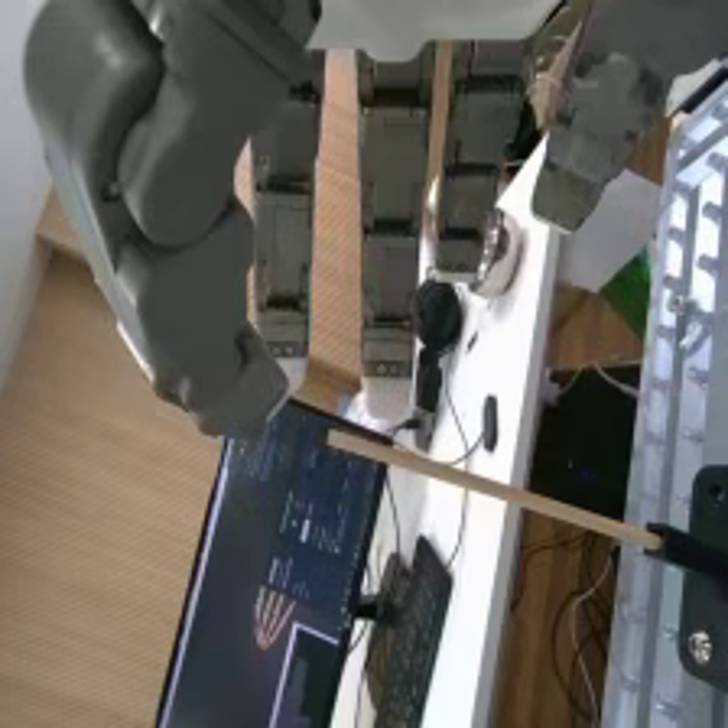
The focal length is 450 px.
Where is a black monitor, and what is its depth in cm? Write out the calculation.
Location: (271, 606)
Edges: (200, 557), (357, 596)
Size in the image = √((357 - 200)² + (596 - 557)²) = 162 px
Actual size ≈ 31.4 cm
Distance from the camera = focal length · actual size / size in the image = 450 · 31.4 / 162 = 87.2 cm
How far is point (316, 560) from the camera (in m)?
0.862
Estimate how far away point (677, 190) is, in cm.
28.9
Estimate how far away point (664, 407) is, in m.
0.261
